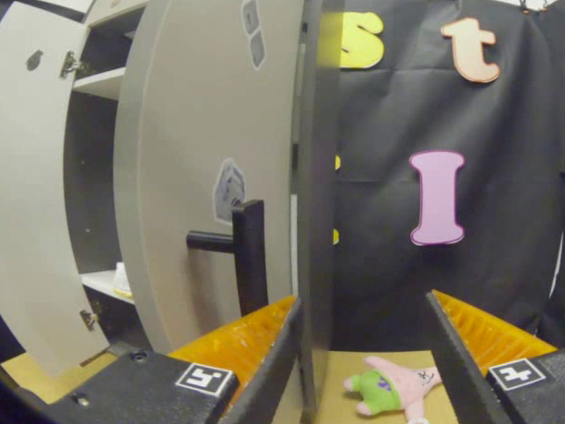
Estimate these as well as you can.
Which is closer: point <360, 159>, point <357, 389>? point <357, 389>
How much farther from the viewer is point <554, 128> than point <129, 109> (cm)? roughly 49.3 centimeters
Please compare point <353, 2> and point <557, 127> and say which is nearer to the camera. point <557, 127>
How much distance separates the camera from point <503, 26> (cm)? roughly 60.0 centimeters
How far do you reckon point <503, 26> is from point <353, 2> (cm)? roughly 55.9 centimeters
